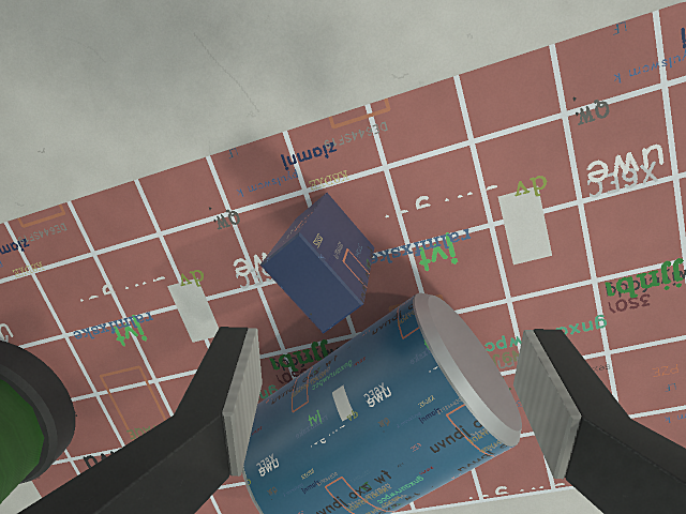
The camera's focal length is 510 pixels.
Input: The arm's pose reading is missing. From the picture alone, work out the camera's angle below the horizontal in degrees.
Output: 69
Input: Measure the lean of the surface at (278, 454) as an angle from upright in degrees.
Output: 48
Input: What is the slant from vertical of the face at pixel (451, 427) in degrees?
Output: 88
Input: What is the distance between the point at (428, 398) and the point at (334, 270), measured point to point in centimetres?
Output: 6.0
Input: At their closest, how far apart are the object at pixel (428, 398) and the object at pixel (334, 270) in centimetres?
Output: 2.1
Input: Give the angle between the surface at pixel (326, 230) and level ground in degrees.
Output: 90
